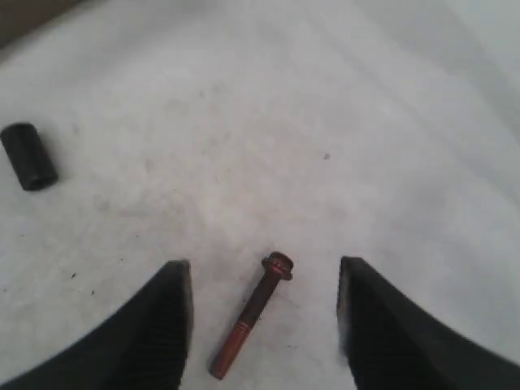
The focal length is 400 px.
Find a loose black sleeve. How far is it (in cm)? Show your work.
Position in the image: (28, 157)
Edge pixels: (14, 124), (43, 189)
Size in the image = sqrt((43 - 14)^2 + (189 - 124)^2) = 71 px
Real size ≈ 3.5 cm
Depth = focal length * real size / size in the image = 400 * 3.5 / 71 = 19.7 cm
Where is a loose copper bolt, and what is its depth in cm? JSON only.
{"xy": [250, 319], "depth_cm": 20.2}
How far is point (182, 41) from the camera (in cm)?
26.0
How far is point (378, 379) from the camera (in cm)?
8.8
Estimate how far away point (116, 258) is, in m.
0.199
